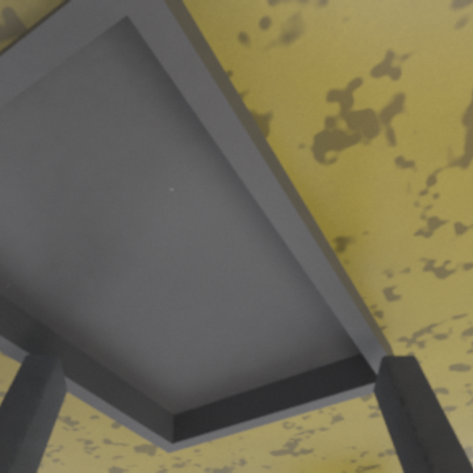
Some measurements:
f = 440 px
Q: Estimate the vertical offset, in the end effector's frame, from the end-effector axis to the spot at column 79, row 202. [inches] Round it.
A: Up by 2 inches.
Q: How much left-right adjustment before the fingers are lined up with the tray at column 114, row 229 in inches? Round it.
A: Left by 1 inch.
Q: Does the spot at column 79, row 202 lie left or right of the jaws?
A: Left.
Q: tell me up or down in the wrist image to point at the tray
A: Up.
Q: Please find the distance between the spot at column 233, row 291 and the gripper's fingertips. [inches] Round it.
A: 1 inch.
